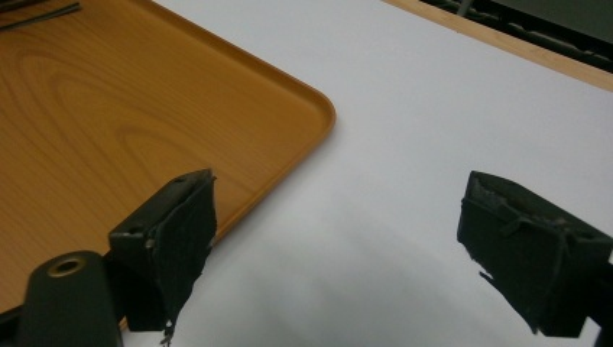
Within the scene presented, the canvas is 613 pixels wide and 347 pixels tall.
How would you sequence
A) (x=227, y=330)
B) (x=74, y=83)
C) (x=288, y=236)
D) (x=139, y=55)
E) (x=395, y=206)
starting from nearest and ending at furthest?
(x=227, y=330) → (x=288, y=236) → (x=395, y=206) → (x=74, y=83) → (x=139, y=55)

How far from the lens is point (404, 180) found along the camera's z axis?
0.726ft

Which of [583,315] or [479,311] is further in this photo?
[479,311]

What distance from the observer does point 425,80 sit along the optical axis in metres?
0.30

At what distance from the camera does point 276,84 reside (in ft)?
0.88

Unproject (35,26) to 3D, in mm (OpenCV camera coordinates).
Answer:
(-248, -134, 286)

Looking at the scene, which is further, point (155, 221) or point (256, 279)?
point (256, 279)

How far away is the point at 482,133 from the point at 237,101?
203 mm

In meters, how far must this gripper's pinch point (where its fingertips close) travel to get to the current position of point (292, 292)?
0.08

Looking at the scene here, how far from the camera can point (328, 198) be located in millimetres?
205

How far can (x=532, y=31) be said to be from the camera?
1.65 metres

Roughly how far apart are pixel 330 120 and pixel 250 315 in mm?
147

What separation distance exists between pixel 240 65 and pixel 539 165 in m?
0.26

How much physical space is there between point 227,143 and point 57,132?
0.12 metres

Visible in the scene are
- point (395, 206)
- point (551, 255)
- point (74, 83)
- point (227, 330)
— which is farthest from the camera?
point (74, 83)

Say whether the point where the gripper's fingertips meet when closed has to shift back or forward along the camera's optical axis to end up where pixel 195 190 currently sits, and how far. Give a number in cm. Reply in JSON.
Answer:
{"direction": "back", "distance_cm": 3.3}

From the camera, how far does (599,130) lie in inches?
11.06

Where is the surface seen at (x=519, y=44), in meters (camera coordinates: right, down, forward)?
(0.278, -0.168, 0.405)

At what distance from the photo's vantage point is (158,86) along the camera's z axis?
252 mm

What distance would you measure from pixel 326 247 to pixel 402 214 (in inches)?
2.26

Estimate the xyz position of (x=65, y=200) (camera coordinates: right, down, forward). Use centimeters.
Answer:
(-14.0, 1.6, 18.2)

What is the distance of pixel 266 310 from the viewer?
0.520 feet

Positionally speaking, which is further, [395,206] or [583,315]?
[395,206]

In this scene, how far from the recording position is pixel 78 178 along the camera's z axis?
7.54 inches

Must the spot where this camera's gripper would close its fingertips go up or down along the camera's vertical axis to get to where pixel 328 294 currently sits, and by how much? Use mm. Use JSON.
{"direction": "down", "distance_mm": 58}

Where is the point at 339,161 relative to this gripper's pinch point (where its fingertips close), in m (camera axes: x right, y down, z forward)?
(0.015, -0.015, 0.113)

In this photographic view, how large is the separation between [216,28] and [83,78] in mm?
135
